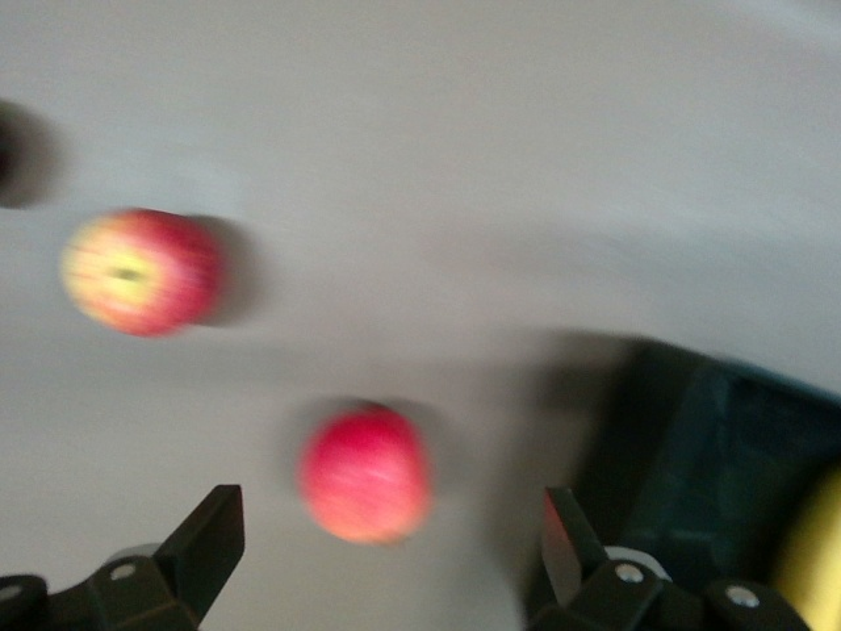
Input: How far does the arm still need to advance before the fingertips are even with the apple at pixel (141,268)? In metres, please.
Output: 0.11
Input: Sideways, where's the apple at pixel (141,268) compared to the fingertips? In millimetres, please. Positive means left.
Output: 139
